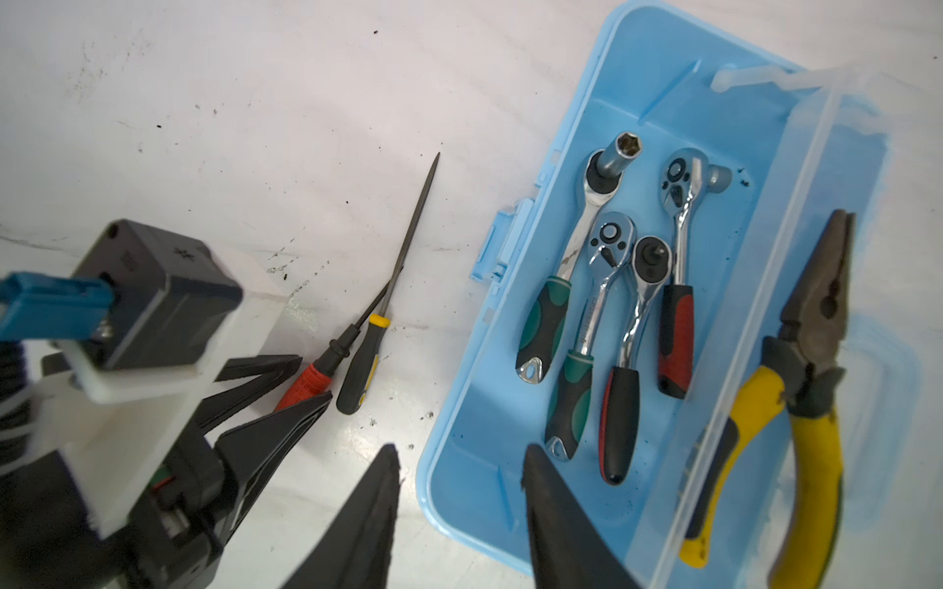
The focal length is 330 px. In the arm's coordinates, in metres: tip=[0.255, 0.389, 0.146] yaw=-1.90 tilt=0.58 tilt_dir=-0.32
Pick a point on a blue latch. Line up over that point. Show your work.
Blue latch: at (506, 244)
Where the gripper would land: (456, 409)
Gap right in the image ≈ 0.025 m
Gap up in the image ≈ 0.072 m
Image right, in the arm's axes = (cos(yaw), sin(yaw)) = (cos(-1.90), sin(-1.90)) = (-0.323, -0.946)
Image up, in the arm's axes = (-sin(yaw), cos(yaw)) = (0.946, -0.323)
Move = gap right × image right + gap up × image up = 0.025 × (-0.323, -0.946) + 0.072 × (0.946, -0.323) = (0.060, -0.047) m
Goal = tip + move = (0.255, 0.389) + (0.060, -0.047) = (0.315, 0.342) m
Length of the move = √(0.060² + (-0.047)²) = 0.076 m
Lined up before moving (within 0.02 m)? 0.076 ≥ 0.02, so no
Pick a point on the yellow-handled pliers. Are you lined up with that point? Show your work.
Yellow-handled pliers: at (793, 381)
Where the gripper would land: (456, 409)
Gap right in the image ≈ 0.144 m
Gap up in the image ≈ 0.013 m
Image right, in the arm's axes = (cos(yaw), sin(yaw)) = (cos(-1.90), sin(-1.90)) = (-0.323, -0.946)
Image up, in the arm's axes = (-sin(yaw), cos(yaw)) = (0.946, -0.323)
Move = gap right × image right + gap up × image up = 0.144 × (-0.323, -0.946) + 0.013 × (0.946, -0.323) = (-0.034, -0.140) m
Goal = tip + move = (0.255, 0.389) + (-0.034, -0.140) = (0.221, 0.249) m
Length of the move = √((-0.034)² + (-0.140)²) = 0.144 m
Lined up (within 0.02 m)? 0.144 ≥ 0.02, so no
